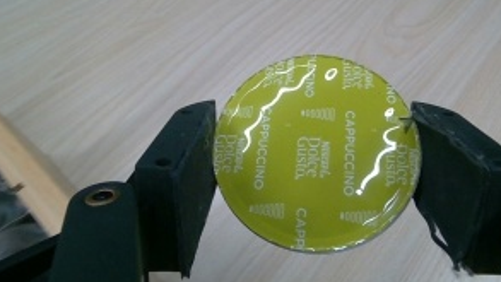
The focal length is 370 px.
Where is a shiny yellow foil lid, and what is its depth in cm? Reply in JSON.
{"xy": [317, 158], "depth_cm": 8.3}
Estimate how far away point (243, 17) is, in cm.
31.3
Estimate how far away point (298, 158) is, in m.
0.08
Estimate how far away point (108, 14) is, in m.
0.33
